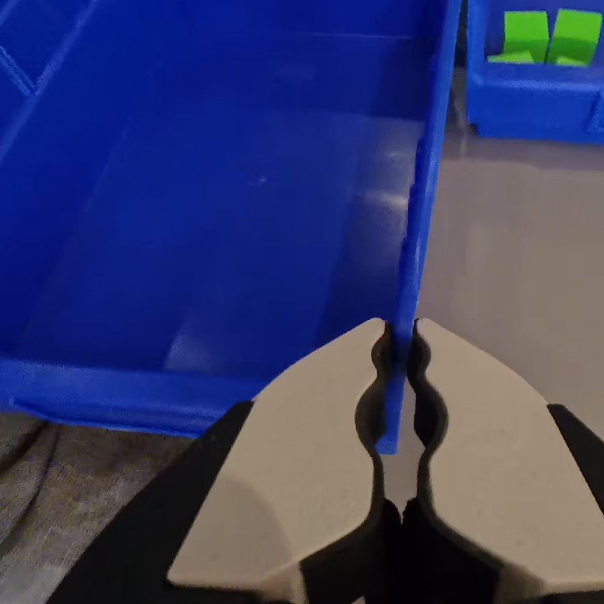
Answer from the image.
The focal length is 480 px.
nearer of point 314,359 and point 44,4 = point 314,359
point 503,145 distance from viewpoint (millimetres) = 273
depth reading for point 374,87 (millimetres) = 308
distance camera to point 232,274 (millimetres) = 261
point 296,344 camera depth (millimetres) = 232
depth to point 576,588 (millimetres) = 53
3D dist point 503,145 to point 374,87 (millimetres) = 87
